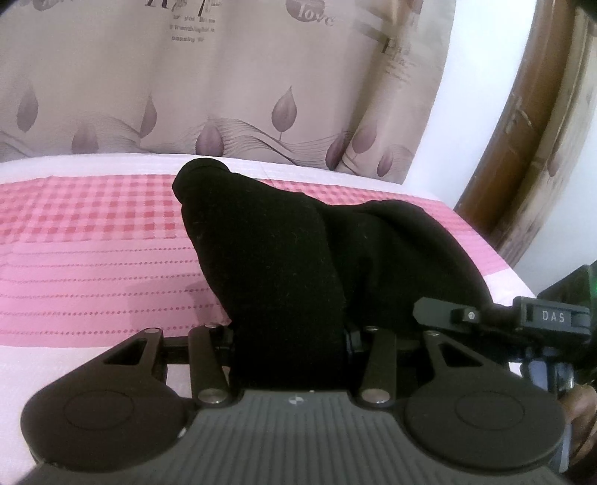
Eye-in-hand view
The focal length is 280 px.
A straight line from the surface at x=145, y=306 to the surface at x=470, y=235 would be 70.8 centimeters long.
Measured point to point, the surface at x=471, y=189 and the surface at x=377, y=352 are 112.7 centimeters apart.
From the look of it, the surface at x=470, y=235 is 61.3 centimeters from the camera.
The distance of the surface at x=457, y=199 from the surface at x=529, y=318 is about 101.2 centimeters.
In camera coordinates, the surface at x=471, y=189 has a depth of 93.9 centimeters.
The depth of the surface at x=145, y=306 exceeds that of the surface at x=377, y=352 by 13.6 centimeters.
The distance from the camera to the surface at x=529, y=318 comes out to 10.8 centimeters.
The distance from the camera to the surface at x=500, y=210 is 118.8 centimeters.
